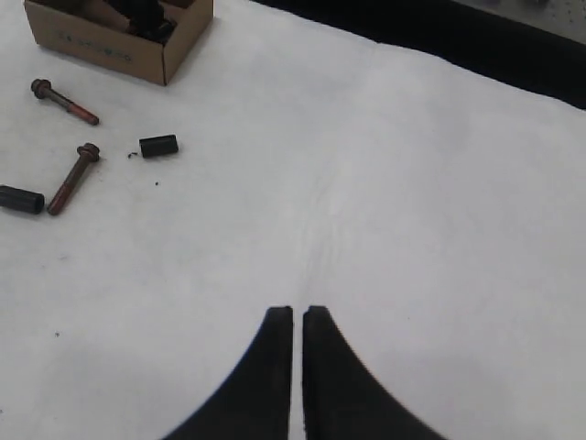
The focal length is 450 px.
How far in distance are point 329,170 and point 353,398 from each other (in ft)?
1.364

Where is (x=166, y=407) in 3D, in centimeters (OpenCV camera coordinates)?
(-9.6, 15.1, 32.8)

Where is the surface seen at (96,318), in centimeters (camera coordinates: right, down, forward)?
(-15.9, 9.3, 35.4)

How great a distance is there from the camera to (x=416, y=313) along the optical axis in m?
0.404

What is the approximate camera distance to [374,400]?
2.75 inches

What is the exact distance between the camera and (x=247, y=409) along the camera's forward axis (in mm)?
66

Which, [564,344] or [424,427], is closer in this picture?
[424,427]

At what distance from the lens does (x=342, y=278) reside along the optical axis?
41.1cm

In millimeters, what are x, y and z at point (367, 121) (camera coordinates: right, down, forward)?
(83, -95, 531)

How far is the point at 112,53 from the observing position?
0.486m

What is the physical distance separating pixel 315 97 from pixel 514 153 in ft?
0.822

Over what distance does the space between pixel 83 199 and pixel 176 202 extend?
0.266ft

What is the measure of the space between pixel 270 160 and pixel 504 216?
0.261m

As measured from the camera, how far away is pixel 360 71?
0.579 m

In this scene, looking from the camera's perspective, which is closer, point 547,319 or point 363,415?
point 363,415

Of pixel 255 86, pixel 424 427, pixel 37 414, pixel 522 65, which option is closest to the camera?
pixel 424 427

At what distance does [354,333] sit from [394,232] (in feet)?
0.379

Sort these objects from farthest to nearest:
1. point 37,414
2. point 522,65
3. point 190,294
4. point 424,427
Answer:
point 522,65 → point 190,294 → point 37,414 → point 424,427

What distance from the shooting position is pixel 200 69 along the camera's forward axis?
52.9cm

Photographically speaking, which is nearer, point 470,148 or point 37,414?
point 37,414

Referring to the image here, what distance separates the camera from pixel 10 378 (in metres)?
0.321

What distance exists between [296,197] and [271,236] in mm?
54

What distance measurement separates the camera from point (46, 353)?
13.15 inches
